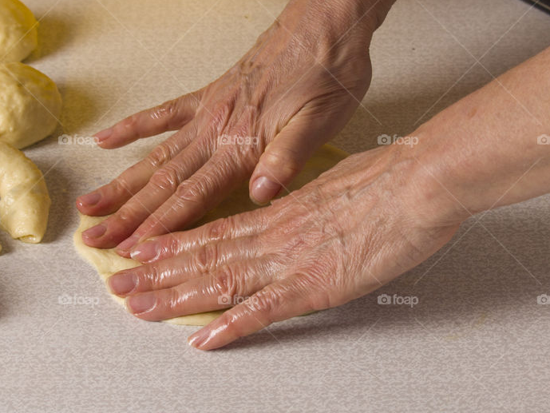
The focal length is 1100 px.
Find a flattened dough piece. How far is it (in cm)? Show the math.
Pixel: (224, 209)
Edges: (97, 272), (346, 154)
Apparent size = √((346 - 97)² + (272 - 154)²) = 276 px
Physical size ≈ 14.0 cm
Depth = focal length × physical size / apparent size = 1100 × 14.0 / 276 = 55.8 cm
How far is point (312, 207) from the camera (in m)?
0.50
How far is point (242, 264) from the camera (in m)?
0.50
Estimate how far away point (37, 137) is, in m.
0.60
